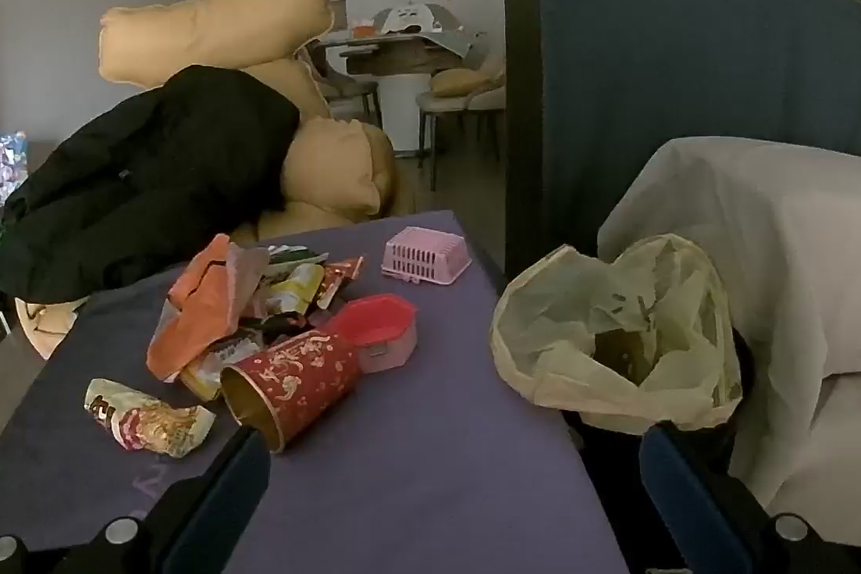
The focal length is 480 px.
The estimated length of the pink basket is 9.0 centimeters.
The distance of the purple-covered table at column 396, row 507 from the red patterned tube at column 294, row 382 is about 9.9 centimeters.
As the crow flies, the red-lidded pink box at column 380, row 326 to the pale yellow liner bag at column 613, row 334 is 19.6 centimeters.
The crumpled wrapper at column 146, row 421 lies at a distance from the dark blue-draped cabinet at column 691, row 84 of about 67.4 centimeters.
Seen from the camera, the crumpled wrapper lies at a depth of 29.0 centimeters.
